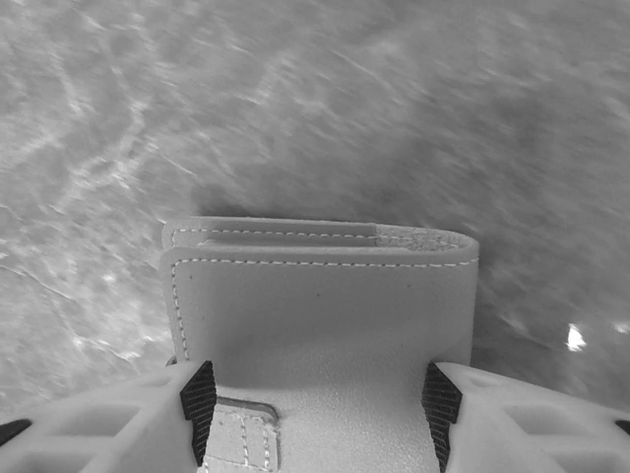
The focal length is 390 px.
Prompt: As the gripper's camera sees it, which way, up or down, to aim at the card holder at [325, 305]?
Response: up

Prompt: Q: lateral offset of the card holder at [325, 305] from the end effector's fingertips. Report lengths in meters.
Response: 0.001 metres right

